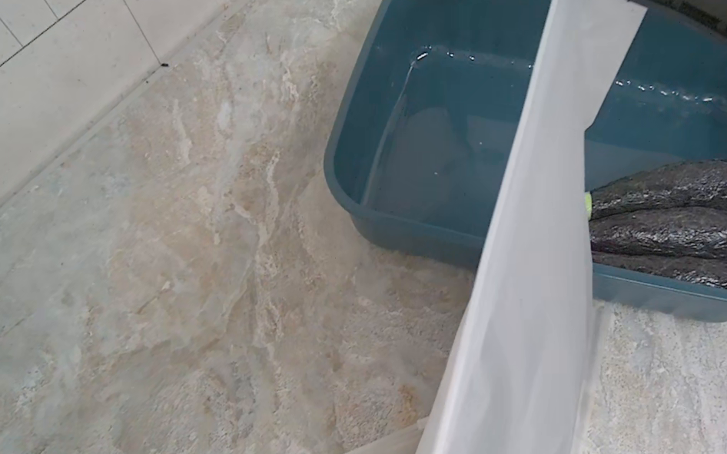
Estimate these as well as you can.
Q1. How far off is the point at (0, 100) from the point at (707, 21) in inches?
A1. 20.8 inches

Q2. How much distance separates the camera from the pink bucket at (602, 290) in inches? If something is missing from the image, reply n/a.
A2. n/a

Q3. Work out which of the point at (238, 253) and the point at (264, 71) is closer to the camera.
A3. The point at (238, 253)

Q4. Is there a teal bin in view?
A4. Yes

